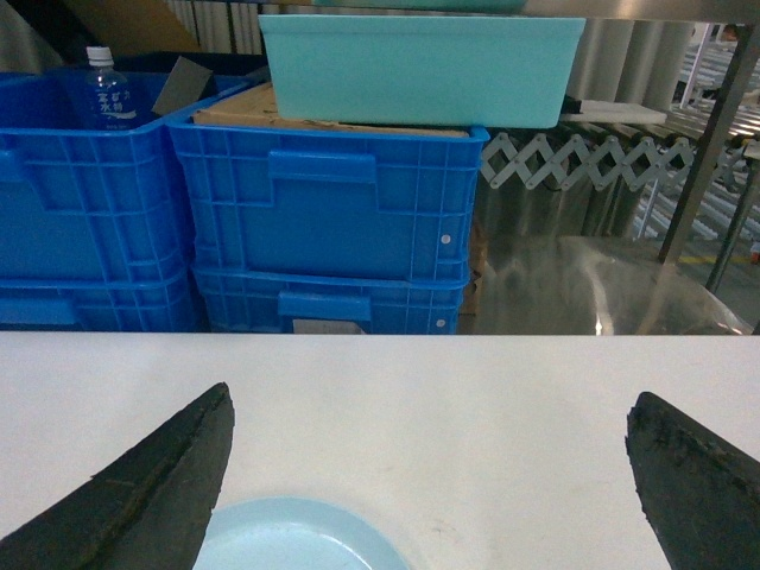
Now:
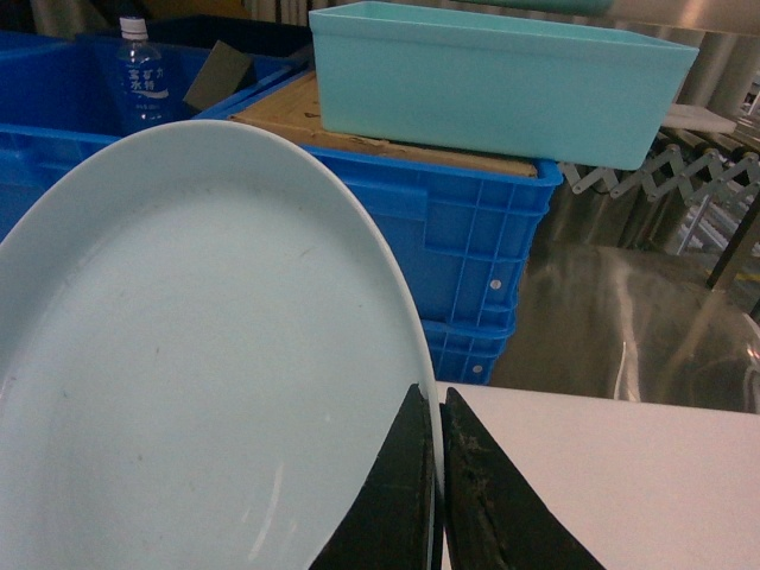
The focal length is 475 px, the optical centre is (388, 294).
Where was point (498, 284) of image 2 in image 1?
[447, 238]
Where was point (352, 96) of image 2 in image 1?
[302, 85]
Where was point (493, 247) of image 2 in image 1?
[438, 203]
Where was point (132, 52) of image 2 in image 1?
[99, 78]
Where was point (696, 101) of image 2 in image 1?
[631, 99]
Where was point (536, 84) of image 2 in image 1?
[459, 60]
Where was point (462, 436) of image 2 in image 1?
on the gripper
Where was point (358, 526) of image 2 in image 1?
on the gripper
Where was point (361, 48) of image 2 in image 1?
[306, 41]
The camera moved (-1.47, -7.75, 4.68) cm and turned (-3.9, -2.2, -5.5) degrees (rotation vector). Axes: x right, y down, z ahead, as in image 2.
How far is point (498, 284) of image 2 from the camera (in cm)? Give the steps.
In image 1: (447, 238)
Lens distortion: small
Without the rotation = (447, 238) rotated by (3.9, 2.2, 5.5) degrees = (473, 211)
Shift in y = 211 - 284 = -73 px
Pixels from centre = 211 - 294 = -83 px
Depth = (focal length * move down - pixels from centre * move ahead) / shift = (475 * (-7.75) - (-83) * 4.68) / (-73) = (-3681.25 - (-388.44)) / (-73) = -3292.81 / (-73) = 45.1 cm
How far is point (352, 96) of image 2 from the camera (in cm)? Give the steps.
In image 1: (302, 85)
Lens distortion: small
Without the rotation = (302, 85) rotated by (3.9, 2.2, 5.5) degrees = (341, 40)
Shift in y = 40 - 96 = -56 px
Pixels from centre = 40 - 294 = -254 px
Depth = (focal length * move down - pixels from centre * move ahead) / shift = (475 * (-7.75) - (-254) * 4.68) / (-56) = (-3681.25 - (-1188.72)) / (-56) = -2492.53 / (-56) = 44.5 cm
